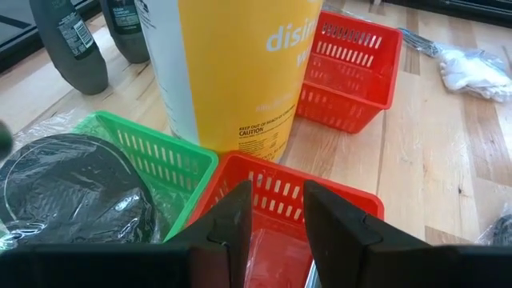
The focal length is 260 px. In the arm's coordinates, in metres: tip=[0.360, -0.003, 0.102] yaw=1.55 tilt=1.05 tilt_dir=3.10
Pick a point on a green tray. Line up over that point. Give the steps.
Green tray: at (174, 165)
Spot straight below the gripper: (264, 268)
Error right in the image ≈ -0.075 m
Error up in the image ≈ 0.069 m
Image right, in the arm's axes = (cos(yaw), sin(yaw)) = (cos(1.55), sin(1.55)) = (0.021, 1.000)
Image up, in the arm's axes = (-sin(yaw), cos(yaw)) = (-1.000, 0.021)
Move = error right * image right + error up * image up = -0.075 * (0.021, 1.000) + 0.069 * (-1.000, 0.021) = (-0.071, -0.074) m
New position = tip + move = (0.360, -0.003) + (-0.071, -0.074) = (0.289, -0.077) m
Length of the move = sqrt((-0.071)^2 + (-0.074)^2) = 0.103 m
Lined up before the move (within 0.02 m)? 0.103 >= 0.02, so no
